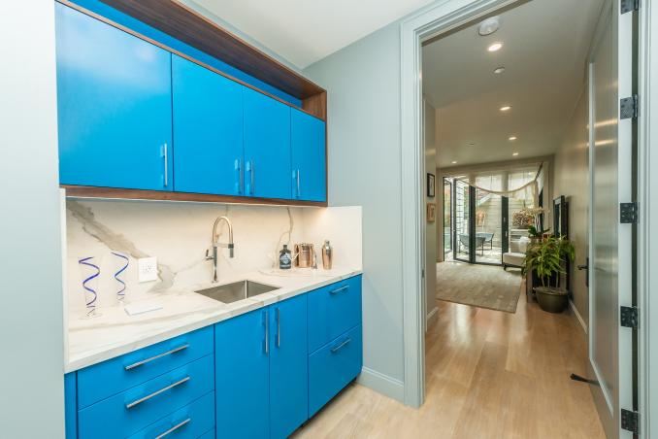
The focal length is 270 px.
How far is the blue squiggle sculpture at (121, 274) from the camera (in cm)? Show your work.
Edge pixels: (119, 252), (122, 303)
Actual size: about 27.8 cm
Size in pixels = sqrt((122 - 119)^2 + (303 - 252)^2) = 51 px
Distance = focal length * actual size / size in pixels = 270 * 27.8 / 51 = 147.2 cm
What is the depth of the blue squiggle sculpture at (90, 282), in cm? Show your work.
Edge pixels: (87, 256), (95, 314)
Actual size: about 28.7 cm
Size in pixels = sqrt((95 - 87)^2 + (314 - 256)^2) = 59 px
Distance = focal length * actual size / size in pixels = 270 * 28.7 / 59 = 131.3 cm
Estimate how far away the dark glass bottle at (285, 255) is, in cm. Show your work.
Edge pixels: (285, 244), (285, 269)
Actual size: about 21.1 cm
Size in pixels = 269 - 244 = 25 px
Distance = focal length * actual size / size in pixels = 270 * 21.1 / 25 = 227.9 cm
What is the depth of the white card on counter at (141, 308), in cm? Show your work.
Edge pixels: (124, 311), (162, 306)
Actual size: about 19.1 cm
Size in pixels = sqrt((162 - 124)^2 + (311 - 306)^2) = 38 px
Distance = focal length * actual size / size in pixels = 270 * 19.1 / 38 = 135.7 cm
